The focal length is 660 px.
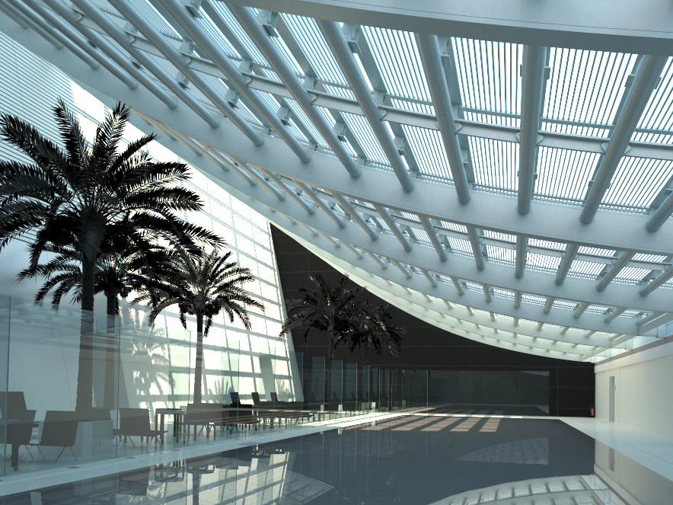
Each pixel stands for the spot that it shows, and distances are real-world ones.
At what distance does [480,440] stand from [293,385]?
21.7 ft

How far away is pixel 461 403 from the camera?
38937mm

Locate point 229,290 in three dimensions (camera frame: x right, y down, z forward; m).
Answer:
(-4.39, 1.57, 27.35)

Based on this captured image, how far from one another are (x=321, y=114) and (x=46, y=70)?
61.3 feet

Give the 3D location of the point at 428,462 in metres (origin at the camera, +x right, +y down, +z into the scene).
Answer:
(1.82, 4.08, 12.52)

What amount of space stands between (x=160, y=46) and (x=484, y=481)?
7733mm

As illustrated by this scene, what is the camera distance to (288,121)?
10663mm

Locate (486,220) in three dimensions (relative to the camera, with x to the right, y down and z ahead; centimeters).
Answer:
(243, -49, 1102)

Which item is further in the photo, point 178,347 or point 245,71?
point 178,347

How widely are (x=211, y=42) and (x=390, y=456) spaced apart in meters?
8.93

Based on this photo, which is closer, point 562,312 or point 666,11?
point 666,11

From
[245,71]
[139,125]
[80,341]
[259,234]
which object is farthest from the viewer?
[259,234]

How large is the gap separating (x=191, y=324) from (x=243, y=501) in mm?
22789

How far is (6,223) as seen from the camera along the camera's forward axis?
1316cm

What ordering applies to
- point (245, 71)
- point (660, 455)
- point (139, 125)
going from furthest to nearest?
1. point (139, 125)
2. point (660, 455)
3. point (245, 71)

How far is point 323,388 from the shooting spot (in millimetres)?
25457

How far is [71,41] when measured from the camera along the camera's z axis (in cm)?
1274

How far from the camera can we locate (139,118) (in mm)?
20368

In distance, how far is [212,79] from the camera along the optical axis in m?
11.0

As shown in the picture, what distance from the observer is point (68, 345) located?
1087cm

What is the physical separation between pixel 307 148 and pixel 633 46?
765 cm

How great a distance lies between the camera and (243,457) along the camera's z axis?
1285 cm

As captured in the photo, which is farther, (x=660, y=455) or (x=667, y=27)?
(x=660, y=455)
